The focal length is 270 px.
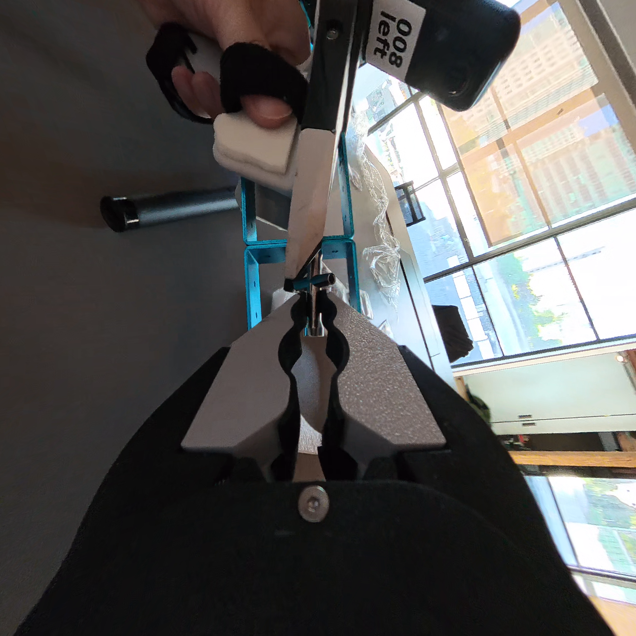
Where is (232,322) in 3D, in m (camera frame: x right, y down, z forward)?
(-0.057, 0.003, 0.179)

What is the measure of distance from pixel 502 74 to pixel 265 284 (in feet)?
14.73

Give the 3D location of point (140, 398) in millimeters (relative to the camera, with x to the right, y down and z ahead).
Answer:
(-83, 37, 124)

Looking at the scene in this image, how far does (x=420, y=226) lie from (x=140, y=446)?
4.05 meters

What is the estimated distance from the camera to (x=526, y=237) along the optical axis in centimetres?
294.0

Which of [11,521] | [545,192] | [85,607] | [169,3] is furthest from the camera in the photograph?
[545,192]

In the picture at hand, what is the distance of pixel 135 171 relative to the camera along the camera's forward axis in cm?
15.5

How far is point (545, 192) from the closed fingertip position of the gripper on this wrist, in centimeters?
383.2

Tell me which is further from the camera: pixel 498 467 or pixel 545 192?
pixel 545 192

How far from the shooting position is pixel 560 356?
93.30 inches

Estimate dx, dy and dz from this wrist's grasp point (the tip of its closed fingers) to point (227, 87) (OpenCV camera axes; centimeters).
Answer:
(-3.9, -8.9, -3.5)

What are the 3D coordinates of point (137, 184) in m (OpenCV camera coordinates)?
(-0.104, -0.077, 0.154)

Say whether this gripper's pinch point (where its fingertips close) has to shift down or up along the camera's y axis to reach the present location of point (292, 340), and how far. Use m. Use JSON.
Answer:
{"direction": "down", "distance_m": 0.022}

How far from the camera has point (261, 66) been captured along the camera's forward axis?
113 mm

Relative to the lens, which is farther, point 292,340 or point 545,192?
point 545,192

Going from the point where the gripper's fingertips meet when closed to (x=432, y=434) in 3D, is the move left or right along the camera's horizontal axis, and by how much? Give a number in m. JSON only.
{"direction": "right", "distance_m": 0.030}

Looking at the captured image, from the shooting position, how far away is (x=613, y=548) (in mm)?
2558

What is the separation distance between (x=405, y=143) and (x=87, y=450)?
4.62 m

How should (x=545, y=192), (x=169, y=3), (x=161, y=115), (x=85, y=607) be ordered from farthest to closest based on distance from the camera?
(x=545, y=192) → (x=161, y=115) → (x=169, y=3) → (x=85, y=607)

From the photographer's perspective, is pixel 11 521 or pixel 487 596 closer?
pixel 487 596

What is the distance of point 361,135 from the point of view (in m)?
0.49

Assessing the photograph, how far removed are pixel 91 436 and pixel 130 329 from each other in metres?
0.05

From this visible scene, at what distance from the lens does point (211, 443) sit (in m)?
0.07

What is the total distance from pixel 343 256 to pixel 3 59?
178mm

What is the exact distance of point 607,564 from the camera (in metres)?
2.58

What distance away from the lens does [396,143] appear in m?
3.85

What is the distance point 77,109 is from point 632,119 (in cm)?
406.2
